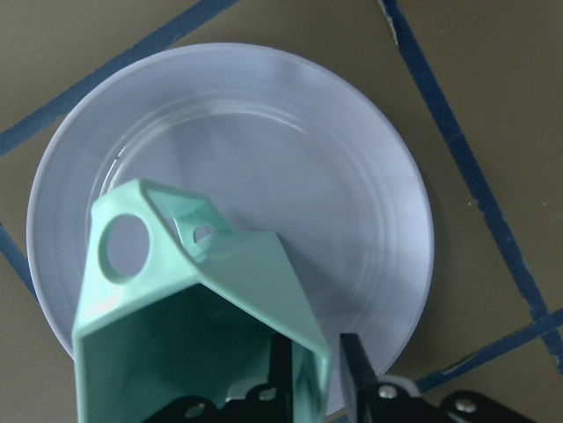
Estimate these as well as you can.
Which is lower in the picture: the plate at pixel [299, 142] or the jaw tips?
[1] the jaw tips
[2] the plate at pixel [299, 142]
[1] the jaw tips
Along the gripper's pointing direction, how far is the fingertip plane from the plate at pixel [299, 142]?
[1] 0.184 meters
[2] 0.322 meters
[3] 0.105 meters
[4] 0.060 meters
[4] 0.060 meters
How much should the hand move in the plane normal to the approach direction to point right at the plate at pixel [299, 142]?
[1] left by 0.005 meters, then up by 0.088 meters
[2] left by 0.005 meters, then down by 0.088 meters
[1] left by 0.005 meters, then up by 0.088 meters
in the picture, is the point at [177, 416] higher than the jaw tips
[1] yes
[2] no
[2] no
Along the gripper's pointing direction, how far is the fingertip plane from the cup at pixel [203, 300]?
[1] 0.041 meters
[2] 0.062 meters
[2] 0.062 meters
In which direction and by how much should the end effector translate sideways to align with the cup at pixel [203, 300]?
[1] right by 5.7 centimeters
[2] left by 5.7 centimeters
[2] left by 5.7 centimeters
